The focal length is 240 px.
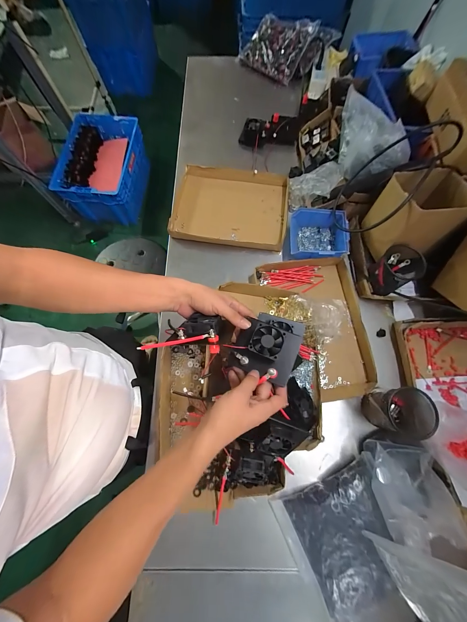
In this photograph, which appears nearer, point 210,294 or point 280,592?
point 210,294

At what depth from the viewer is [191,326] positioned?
358 millimetres

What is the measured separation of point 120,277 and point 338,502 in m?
0.545

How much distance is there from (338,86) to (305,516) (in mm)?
1218

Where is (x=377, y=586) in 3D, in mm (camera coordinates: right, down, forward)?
(243, 463, 390)

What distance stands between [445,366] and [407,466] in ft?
0.810

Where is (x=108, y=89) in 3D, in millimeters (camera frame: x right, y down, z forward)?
(-965, -1719, 1850)

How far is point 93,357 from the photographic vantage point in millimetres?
357

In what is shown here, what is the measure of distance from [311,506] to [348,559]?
0.092 metres

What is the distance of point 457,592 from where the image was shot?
292 mm

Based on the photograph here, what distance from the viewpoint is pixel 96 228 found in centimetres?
164.0

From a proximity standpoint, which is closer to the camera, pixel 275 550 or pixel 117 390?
pixel 117 390

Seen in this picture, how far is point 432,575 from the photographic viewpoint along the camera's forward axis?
0.320 meters

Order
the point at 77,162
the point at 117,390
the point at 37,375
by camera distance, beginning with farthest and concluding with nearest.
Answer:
the point at 77,162 > the point at 117,390 > the point at 37,375

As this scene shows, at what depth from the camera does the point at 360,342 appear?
1.807 ft

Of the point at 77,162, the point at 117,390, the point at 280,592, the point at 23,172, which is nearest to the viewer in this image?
the point at 117,390

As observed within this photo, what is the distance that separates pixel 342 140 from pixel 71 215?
1.619 meters

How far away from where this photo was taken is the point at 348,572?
1.300ft

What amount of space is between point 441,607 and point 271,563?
25.2 cm

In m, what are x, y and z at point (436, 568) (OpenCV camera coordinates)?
(0.279, 0.353, 0.318)

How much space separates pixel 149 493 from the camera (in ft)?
0.941

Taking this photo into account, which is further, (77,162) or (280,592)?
(77,162)

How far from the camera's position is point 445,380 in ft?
1.682
